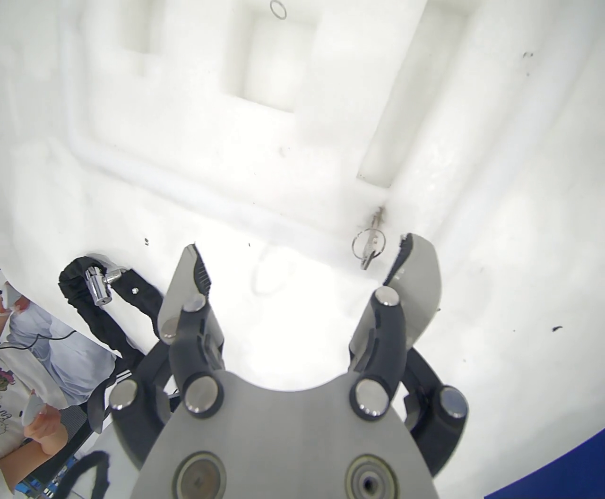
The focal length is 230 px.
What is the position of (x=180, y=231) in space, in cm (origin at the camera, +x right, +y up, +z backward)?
(-12.5, 0.7, -23.7)

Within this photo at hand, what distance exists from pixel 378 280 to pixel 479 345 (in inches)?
4.18

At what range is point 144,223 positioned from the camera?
0.816ft

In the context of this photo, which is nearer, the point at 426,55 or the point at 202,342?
the point at 202,342

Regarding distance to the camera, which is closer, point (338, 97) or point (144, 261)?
point (338, 97)

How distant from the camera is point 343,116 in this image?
0.414 ft

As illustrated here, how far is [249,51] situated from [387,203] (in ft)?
0.395

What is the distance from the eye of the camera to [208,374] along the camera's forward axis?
2.41 inches

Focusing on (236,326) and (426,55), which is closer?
(426,55)

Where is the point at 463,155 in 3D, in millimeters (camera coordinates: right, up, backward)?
(86, 43, -113)

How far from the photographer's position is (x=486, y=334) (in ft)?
0.591

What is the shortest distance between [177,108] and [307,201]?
10.9 centimetres

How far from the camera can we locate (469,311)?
0.177m

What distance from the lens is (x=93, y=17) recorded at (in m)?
0.139

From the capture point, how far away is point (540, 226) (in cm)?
14.0

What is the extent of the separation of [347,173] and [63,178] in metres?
0.345

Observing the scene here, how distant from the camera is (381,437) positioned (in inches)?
2.05

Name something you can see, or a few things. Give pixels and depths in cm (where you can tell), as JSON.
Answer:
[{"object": "white foam tray", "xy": [283, 156], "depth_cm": 14.3}, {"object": "key", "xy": [371, 241]}]
